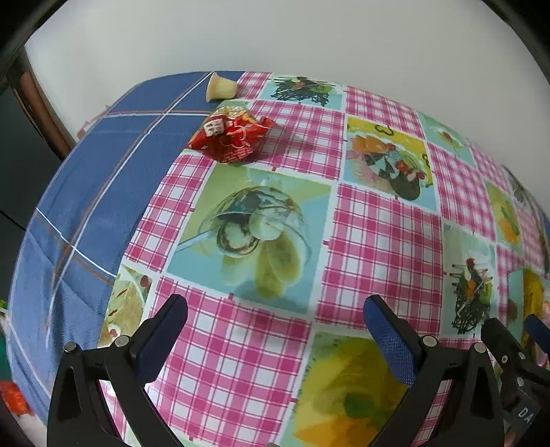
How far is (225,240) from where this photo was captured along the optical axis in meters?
0.166

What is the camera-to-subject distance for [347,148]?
8.05 inches

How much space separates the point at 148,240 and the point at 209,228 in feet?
0.196

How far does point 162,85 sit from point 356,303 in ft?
1.547

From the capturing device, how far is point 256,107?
0.783 feet

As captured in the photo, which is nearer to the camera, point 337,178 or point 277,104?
point 337,178

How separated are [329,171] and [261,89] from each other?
7.14 inches

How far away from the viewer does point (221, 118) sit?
0.161 metres

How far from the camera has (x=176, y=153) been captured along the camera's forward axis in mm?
207

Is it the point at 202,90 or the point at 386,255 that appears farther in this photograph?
the point at 202,90

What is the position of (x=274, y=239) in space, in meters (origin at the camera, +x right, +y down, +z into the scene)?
(0.000, 0.002, 0.167)

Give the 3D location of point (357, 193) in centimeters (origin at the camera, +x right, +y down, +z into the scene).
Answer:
(7.7, -3.9, 18.3)

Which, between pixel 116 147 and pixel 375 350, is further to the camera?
pixel 116 147

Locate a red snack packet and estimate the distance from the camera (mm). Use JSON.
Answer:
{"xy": [231, 137], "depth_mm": 167}

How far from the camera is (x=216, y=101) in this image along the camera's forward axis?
25.0 cm

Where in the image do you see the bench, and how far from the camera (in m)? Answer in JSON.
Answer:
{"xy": [378, 237], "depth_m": 0.167}

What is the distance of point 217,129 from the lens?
0.158 m

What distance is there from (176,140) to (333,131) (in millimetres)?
188

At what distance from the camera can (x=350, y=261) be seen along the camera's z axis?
15.9 centimetres
